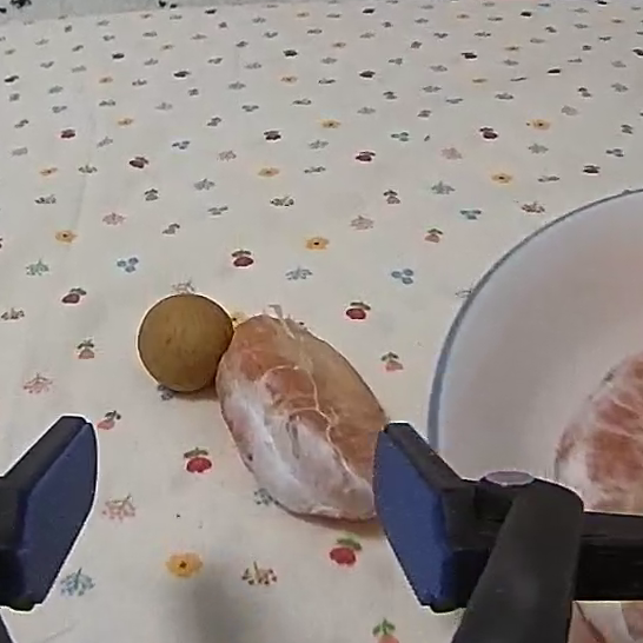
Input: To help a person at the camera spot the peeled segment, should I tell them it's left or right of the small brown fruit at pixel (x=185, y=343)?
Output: right
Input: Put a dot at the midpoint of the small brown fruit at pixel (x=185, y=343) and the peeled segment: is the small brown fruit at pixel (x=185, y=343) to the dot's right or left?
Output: left
